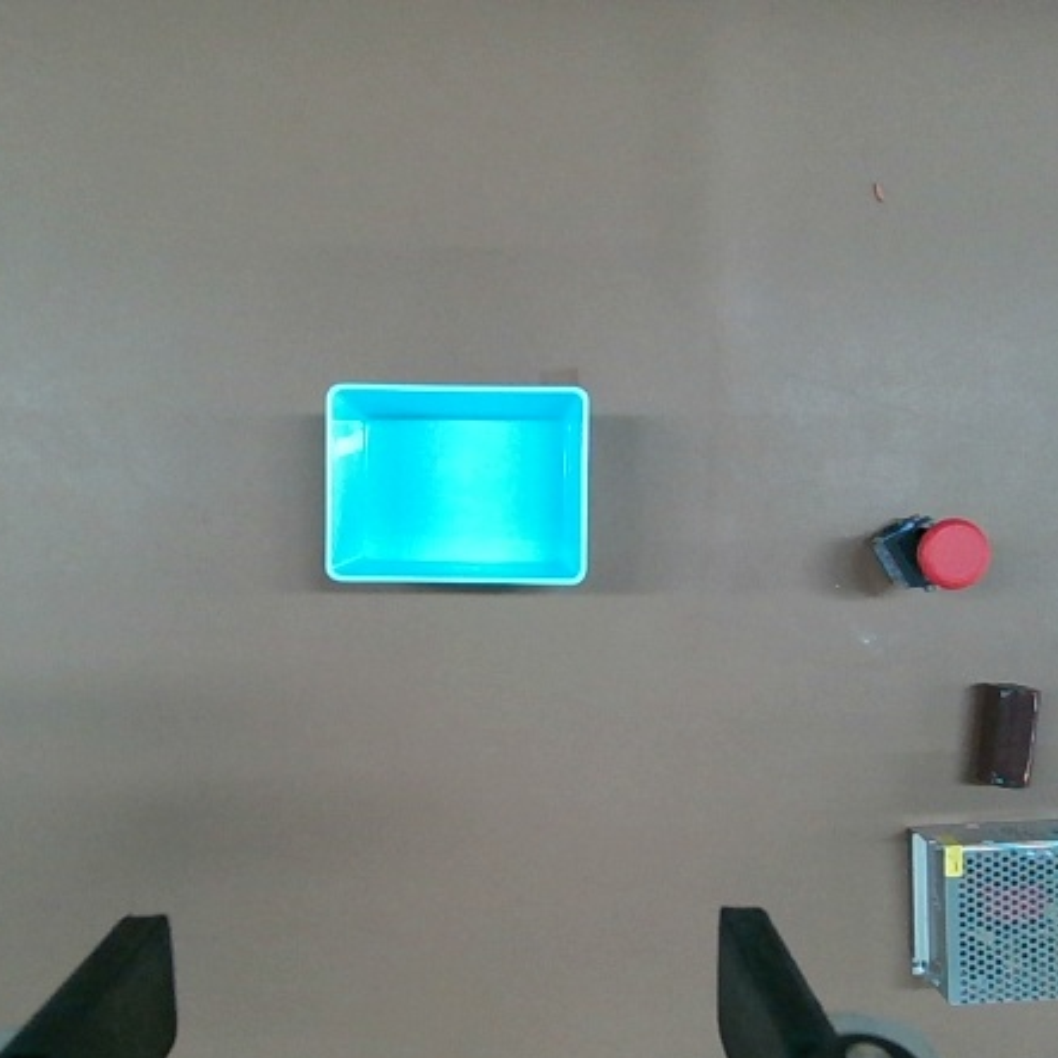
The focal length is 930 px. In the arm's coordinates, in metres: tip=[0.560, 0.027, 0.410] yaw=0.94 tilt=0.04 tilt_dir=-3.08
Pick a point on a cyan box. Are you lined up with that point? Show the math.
Cyan box: pixel (457, 483)
Spot straight below the gripper: (509, 641)
Gap right in the image: about -0.031 m
Gap up in the image: about 0.100 m
Image right, in the arm's axes = (cos(yaw), sin(yaw)) = (cos(0.94), sin(0.94)) = (0.590, 0.808)
Image up, in the arm's axes = (-sin(yaw), cos(yaw)) = (-0.808, 0.590)
Move = gap right * image right + gap up * image up = -0.031 * (0.590, 0.808) + 0.100 * (-0.808, 0.590) = (-0.099, 0.034) m
New position = tip + move = (0.560, 0.027) + (-0.099, 0.034) = (0.461, 0.061) m
Length of the move = sqrt((-0.099)^2 + 0.034^2) = 0.105 m
Lined up (within 0.02 m)? 0.105 >= 0.02, so no
